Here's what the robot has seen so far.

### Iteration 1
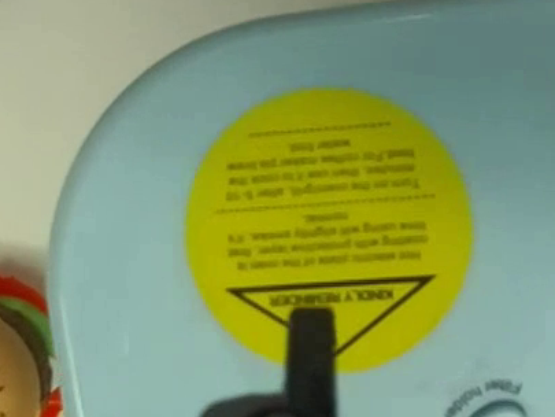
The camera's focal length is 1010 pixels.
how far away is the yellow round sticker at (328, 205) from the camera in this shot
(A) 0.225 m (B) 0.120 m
A

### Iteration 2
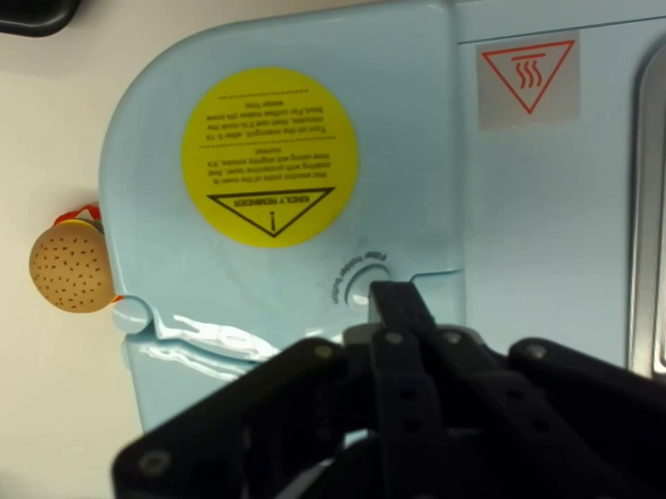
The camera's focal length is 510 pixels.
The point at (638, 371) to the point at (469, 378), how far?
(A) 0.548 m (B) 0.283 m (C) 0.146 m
C
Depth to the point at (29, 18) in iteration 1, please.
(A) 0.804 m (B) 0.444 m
B
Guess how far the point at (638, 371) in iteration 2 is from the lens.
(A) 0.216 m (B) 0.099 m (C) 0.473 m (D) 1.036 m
A
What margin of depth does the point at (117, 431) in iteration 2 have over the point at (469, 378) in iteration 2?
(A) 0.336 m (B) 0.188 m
A
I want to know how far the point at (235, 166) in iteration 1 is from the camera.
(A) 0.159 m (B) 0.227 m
B
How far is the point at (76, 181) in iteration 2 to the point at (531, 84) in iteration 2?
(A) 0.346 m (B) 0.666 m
A
